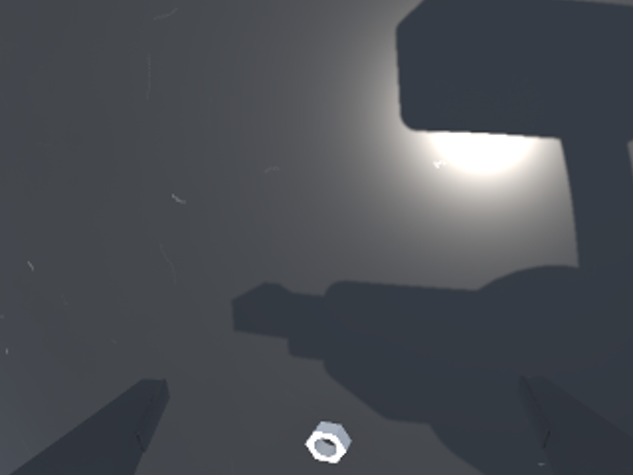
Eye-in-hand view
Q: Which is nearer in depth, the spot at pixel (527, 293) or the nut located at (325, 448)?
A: the spot at pixel (527, 293)
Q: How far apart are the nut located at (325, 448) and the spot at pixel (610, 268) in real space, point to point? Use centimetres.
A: 11.4 cm
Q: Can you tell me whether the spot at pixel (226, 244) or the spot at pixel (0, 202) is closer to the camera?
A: the spot at pixel (226, 244)
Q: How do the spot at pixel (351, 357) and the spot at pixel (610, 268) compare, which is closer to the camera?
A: the spot at pixel (610, 268)
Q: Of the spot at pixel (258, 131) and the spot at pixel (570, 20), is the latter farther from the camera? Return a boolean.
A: false
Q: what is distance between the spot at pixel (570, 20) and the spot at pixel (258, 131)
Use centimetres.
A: 9.7 cm
